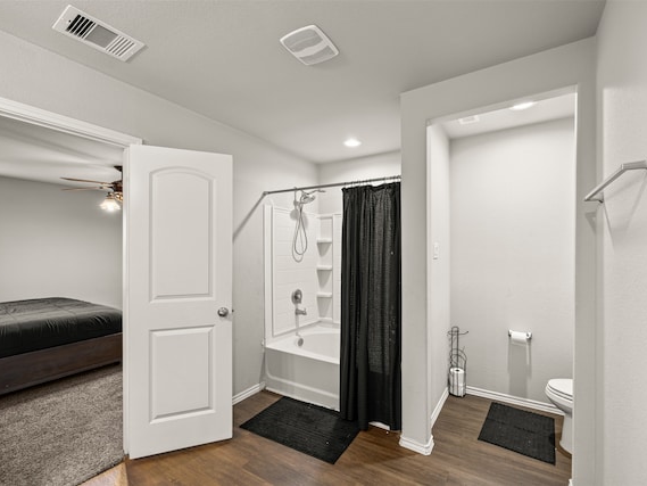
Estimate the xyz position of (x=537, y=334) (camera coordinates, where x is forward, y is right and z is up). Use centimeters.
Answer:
(274, 191, -81)

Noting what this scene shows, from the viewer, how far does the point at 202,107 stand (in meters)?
2.55

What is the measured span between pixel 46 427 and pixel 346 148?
12.1ft

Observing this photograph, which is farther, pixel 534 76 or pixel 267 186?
pixel 267 186

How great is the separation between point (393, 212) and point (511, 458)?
1853 millimetres

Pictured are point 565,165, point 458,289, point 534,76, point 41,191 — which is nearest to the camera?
point 534,76

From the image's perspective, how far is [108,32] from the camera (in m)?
1.68

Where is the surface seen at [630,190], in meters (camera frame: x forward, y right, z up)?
(1.05, 1.06, 0.18)

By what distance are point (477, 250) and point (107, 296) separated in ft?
20.6

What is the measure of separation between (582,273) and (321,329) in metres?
2.71

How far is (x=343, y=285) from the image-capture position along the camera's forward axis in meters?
2.65

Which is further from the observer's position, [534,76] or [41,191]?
[41,191]

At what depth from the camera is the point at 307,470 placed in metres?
1.97

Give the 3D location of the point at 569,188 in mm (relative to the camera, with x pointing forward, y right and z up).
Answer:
(2610, 2098, 466)

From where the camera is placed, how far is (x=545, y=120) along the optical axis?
2.68 m

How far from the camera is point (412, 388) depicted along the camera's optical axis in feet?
7.18

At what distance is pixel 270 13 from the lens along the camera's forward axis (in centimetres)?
152

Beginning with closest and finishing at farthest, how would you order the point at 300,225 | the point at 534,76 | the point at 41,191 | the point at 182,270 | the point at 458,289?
the point at 534,76 < the point at 182,270 < the point at 458,289 < the point at 300,225 < the point at 41,191

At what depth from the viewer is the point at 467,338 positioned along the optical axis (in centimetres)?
306

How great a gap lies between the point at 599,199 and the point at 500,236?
1.55m

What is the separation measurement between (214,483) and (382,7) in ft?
8.96

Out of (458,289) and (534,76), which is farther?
(458,289)

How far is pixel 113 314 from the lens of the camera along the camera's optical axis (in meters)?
4.18
